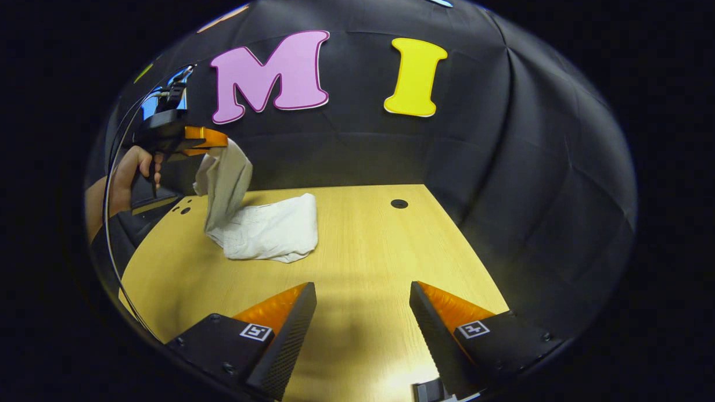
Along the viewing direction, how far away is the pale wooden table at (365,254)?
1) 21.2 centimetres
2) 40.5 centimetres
2)
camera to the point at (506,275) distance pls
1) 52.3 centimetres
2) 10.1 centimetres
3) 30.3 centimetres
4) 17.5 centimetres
1)
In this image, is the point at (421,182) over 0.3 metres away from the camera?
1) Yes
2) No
1)
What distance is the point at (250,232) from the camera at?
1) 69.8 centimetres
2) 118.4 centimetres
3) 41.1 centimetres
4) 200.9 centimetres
3)
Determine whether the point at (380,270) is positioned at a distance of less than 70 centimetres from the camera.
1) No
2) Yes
2)
